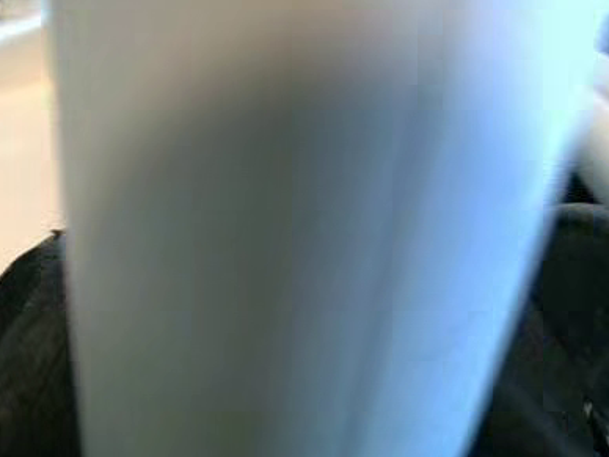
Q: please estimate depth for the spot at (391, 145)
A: 8.8 cm
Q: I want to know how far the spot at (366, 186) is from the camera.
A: 8.7 cm
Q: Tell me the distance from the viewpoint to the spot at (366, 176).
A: 8.7 cm
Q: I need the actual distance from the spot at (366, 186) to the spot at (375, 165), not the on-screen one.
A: 0.3 cm
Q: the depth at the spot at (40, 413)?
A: 6.1 cm
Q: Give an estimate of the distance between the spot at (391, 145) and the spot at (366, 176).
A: 0.6 cm
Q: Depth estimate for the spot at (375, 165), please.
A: 8.7 cm
